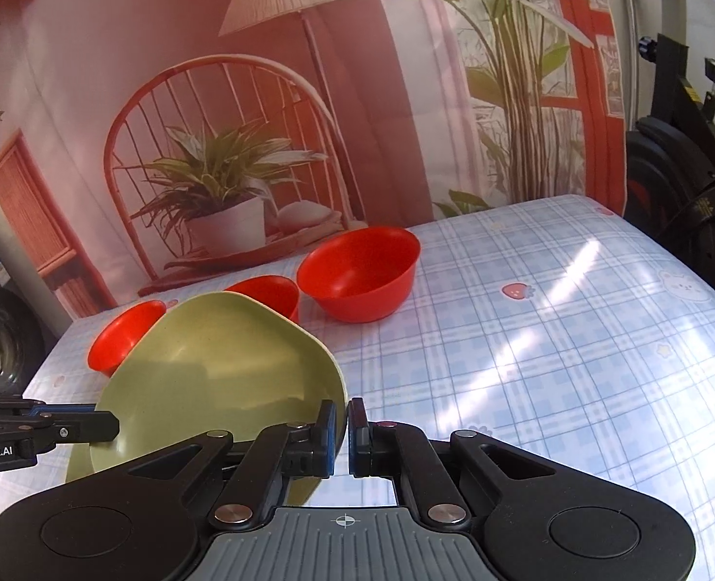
Determine the additional camera distance of the spot at 34,299 over the table at 527,351. (Unit: cm) Tell me briefly. 83.5 centimetres behind.
Find the real distance, not the image one, between the table at 527,351 and the spot at 231,312. (Unit: cm) Tell me briefly. They're about 21.9 centimetres apart.
i need the depth for the spot at 560,469
(Unit: cm) Tell me briefly. The camera is 6.3 centimetres from the spot at 560,469.
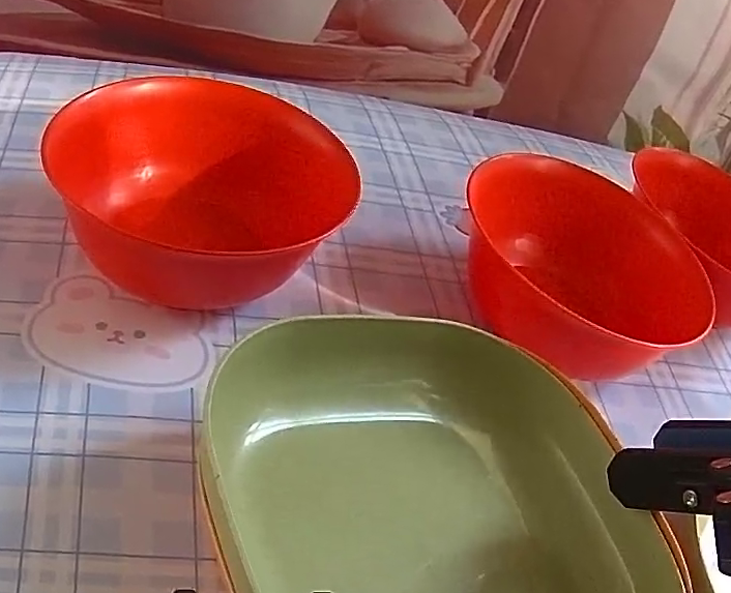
Determine the additional camera distance of the spot at 118,290 over the spot at 555,582. (Unit: cm) Tell me briefly. 6.7 centimetres behind.
Find the real distance, not the image one, between the spot at 118,290 and the spot at 172,536. (Unit: cm) Tell me briefly. They're about 10.8 centimetres apart.
i need the depth for the spot at 360,341
(Unit: cm) Tell me briefly. The camera is 23.5 centimetres from the spot at 360,341.
